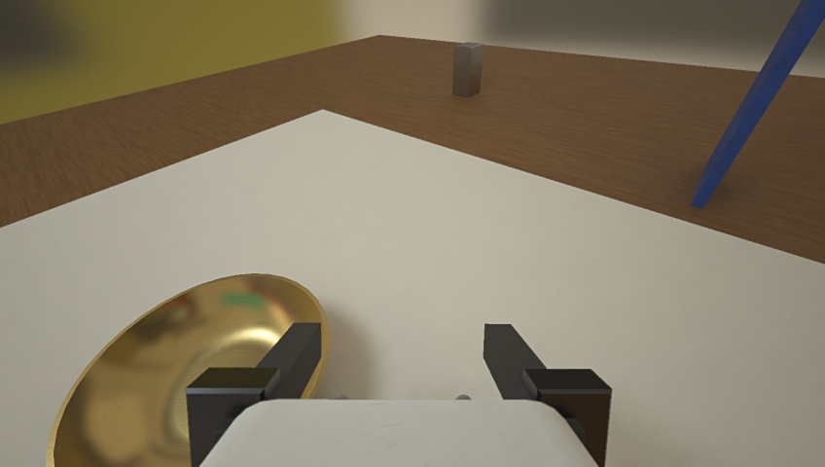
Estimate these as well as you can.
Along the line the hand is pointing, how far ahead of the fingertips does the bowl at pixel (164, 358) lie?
approx. 0.066 metres
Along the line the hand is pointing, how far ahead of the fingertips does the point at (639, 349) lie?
approx. 0.060 metres
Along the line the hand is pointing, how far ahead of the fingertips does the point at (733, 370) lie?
approx. 0.044 metres
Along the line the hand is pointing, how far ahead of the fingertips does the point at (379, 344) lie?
approx. 0.076 metres
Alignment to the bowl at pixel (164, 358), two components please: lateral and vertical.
0.166 metres to the left, then 0.043 metres down
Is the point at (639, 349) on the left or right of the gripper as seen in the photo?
right
